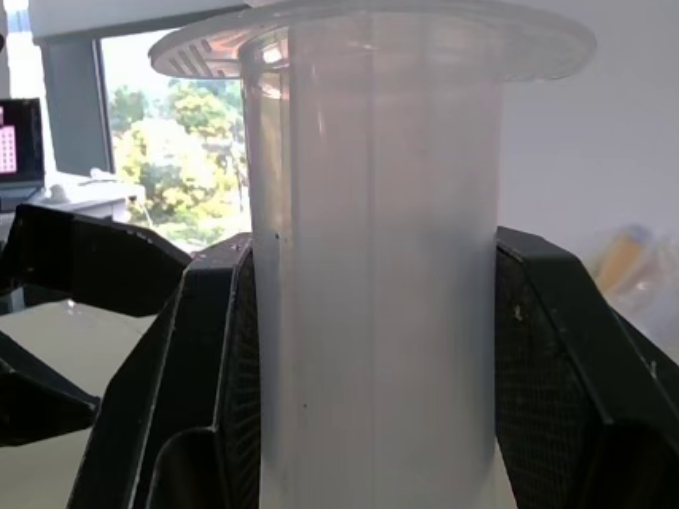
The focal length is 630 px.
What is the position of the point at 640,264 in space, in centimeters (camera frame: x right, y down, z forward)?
(21.3, 0.7, 46.8)

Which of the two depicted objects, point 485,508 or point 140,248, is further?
point 140,248

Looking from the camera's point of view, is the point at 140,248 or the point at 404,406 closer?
the point at 404,406

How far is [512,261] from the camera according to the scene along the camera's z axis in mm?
82

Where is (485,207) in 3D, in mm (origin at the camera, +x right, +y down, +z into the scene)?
(19, -6, 85)

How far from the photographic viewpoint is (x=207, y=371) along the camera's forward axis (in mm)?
67

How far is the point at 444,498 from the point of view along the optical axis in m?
0.09

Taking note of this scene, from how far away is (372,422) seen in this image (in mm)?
83

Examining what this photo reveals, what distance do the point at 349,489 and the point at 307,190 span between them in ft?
0.13

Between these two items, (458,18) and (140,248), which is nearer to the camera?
(458,18)

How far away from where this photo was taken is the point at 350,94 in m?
0.08

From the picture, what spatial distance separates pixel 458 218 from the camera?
0.08m

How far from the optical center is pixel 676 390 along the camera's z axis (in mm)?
65

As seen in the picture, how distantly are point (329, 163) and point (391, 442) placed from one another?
0.122 ft

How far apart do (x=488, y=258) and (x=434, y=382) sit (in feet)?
0.06

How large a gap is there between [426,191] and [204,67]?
0.123 feet

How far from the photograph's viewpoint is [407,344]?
8.2 cm

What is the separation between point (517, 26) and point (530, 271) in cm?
3.1

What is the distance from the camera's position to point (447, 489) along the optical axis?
0.283ft

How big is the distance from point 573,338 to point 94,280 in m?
0.14

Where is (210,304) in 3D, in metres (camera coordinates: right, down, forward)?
(-0.016, 0.006, 0.078)
